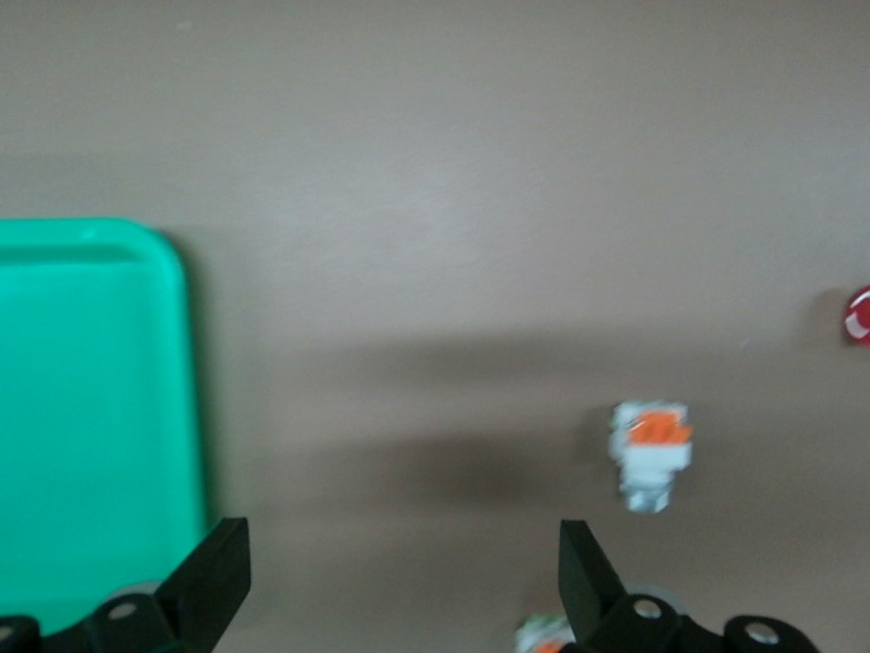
**From the wrist camera view, how far is the tray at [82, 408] from the fingertips? A rough figure will do.**
about 0.27 metres

**gripper to the white button: go left or go right?**
right

**The white button — how far ahead of the fingertips along the approach axis? A rough figure will do.**
about 0.14 metres

